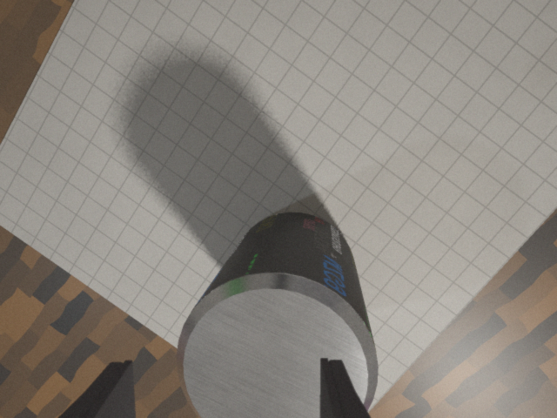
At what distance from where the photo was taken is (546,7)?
0.21 metres

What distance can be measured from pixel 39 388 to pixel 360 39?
31.6cm

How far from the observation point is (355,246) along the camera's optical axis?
245mm

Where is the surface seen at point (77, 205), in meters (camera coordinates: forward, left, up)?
(0.258, 0.128, 0.002)

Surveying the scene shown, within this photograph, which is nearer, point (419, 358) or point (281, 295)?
point (281, 295)

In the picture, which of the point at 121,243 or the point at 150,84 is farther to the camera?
the point at 121,243

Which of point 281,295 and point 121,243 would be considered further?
point 121,243

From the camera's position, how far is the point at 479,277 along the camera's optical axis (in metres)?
0.24

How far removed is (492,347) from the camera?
0.820 ft

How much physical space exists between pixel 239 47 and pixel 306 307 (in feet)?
0.52

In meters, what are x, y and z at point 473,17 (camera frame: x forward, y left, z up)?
(0.214, -0.102, 0.100)

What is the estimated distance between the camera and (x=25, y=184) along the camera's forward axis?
0.26 metres

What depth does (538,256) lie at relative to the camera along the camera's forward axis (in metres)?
0.24

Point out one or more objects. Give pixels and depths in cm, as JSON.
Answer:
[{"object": "can", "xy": [278, 325], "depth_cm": 14.1}]

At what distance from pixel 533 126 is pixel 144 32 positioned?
0.22 meters

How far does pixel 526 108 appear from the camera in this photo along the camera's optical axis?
0.721 ft

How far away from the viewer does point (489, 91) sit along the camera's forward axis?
220 millimetres

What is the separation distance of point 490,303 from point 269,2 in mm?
216
